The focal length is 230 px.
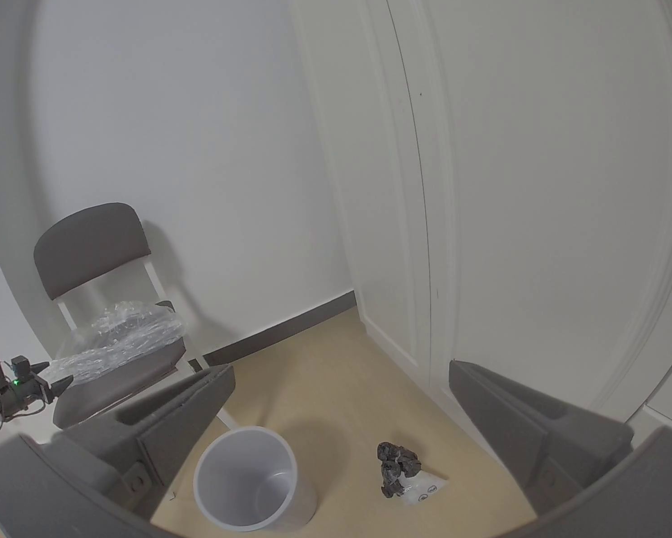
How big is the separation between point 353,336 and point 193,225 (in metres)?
0.777

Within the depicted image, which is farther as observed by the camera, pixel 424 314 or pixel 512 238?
pixel 424 314

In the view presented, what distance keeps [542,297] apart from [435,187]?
22.0 cm

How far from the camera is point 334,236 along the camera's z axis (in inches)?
39.43

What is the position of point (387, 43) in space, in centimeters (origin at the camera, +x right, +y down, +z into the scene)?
(8.3, -35.5, 26.7)

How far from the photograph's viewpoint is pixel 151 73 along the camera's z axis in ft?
1.605

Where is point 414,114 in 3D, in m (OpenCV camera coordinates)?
(0.121, -0.234, 0.303)

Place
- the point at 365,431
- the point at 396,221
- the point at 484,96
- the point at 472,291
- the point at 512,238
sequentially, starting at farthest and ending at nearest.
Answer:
the point at 365,431 > the point at 396,221 > the point at 472,291 > the point at 512,238 > the point at 484,96

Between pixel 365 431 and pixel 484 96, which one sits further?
pixel 365 431

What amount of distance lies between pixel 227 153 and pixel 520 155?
825 mm

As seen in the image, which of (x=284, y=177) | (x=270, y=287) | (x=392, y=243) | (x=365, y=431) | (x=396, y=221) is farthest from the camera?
(x=270, y=287)

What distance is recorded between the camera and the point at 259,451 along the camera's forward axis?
0.479m

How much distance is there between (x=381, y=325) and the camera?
0.767 metres

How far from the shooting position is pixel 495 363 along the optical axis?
34.8 centimetres

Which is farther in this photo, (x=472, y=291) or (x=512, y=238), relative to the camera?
(x=472, y=291)

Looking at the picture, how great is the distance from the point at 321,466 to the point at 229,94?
1197 millimetres

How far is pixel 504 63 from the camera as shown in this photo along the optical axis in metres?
0.156

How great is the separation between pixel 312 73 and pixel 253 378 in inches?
42.49

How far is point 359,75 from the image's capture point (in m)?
0.359

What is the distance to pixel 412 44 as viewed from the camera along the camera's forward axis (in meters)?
0.234

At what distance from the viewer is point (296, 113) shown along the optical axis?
0.754m

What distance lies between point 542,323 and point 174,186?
0.997 m

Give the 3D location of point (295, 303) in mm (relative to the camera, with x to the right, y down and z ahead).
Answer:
(-179, 154, 1033)
